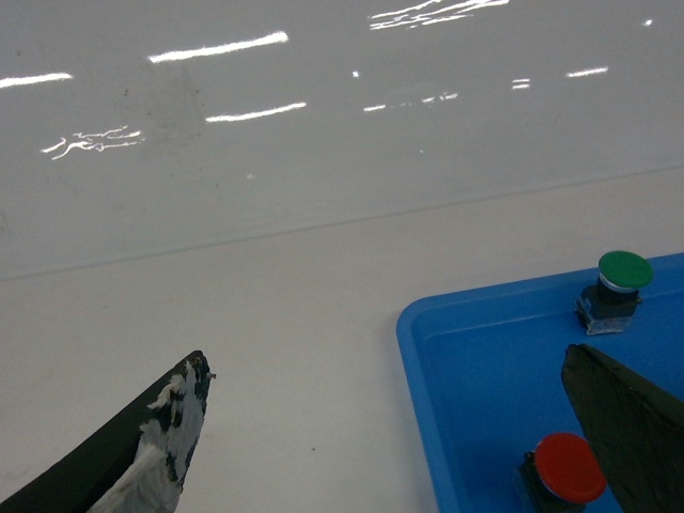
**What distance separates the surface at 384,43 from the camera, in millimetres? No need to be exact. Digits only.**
463

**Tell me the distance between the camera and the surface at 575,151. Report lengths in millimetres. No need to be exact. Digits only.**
531

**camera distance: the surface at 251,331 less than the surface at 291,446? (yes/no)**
No

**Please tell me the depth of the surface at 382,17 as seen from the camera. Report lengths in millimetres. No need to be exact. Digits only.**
453

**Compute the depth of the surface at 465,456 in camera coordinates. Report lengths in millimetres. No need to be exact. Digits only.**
321

